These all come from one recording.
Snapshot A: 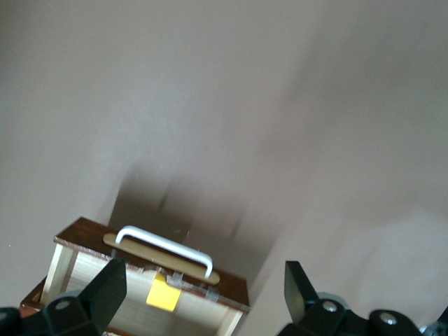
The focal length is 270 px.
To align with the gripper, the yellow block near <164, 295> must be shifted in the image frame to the right.
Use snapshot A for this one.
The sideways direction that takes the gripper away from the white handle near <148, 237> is right.
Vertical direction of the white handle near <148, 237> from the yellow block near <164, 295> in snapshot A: up
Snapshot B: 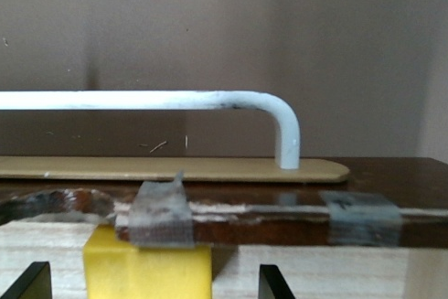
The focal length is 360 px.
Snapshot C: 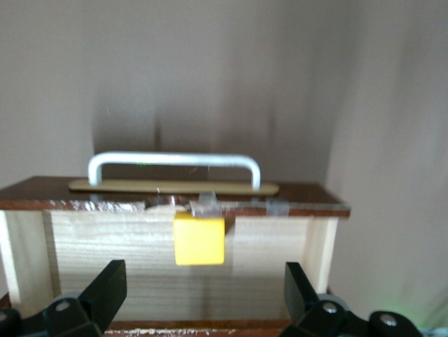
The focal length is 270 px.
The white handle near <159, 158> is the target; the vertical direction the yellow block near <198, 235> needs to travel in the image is up.
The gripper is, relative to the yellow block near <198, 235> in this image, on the right.
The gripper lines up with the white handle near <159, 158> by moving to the left.
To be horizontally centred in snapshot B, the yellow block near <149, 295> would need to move right.
